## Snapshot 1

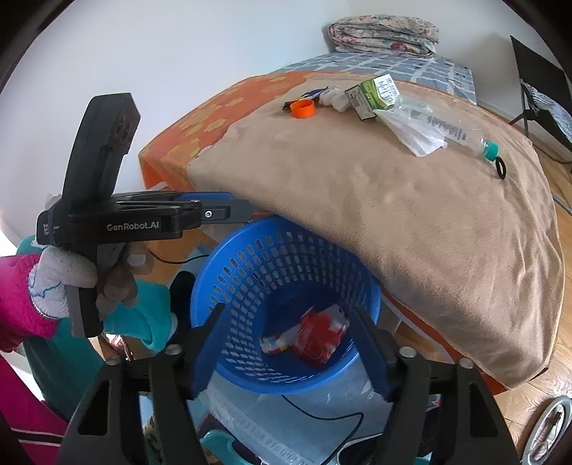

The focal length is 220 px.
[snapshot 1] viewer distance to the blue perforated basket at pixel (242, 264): 37.5 cm.
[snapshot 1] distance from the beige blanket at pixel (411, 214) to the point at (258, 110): 42.7 cm.
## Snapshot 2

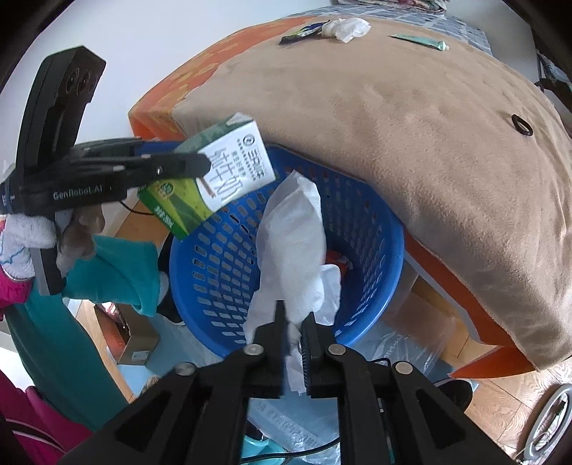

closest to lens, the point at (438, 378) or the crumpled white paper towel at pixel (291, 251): The crumpled white paper towel at pixel (291, 251).
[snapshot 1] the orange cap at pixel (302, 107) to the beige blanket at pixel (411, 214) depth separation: 16.1 cm.
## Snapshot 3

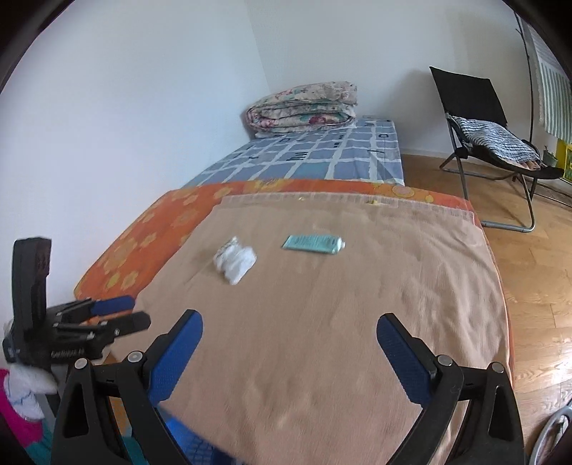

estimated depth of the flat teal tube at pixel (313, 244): 38.3 cm.
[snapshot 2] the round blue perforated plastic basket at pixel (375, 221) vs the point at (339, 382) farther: The round blue perforated plastic basket at pixel (375, 221).
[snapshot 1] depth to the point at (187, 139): 51.7 cm.
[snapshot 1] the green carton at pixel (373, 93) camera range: 28.2 cm.
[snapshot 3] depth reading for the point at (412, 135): 136.1 cm.
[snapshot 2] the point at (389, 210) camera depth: 18.4 cm.
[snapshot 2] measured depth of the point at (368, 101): 16.7 cm.
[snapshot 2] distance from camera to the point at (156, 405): 4.6 cm.
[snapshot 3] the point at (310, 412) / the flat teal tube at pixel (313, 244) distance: 26.7 cm.
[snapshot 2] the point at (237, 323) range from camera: 27.8 cm.
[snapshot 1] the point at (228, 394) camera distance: 42.1 cm.
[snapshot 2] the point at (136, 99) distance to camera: 52.9 cm.
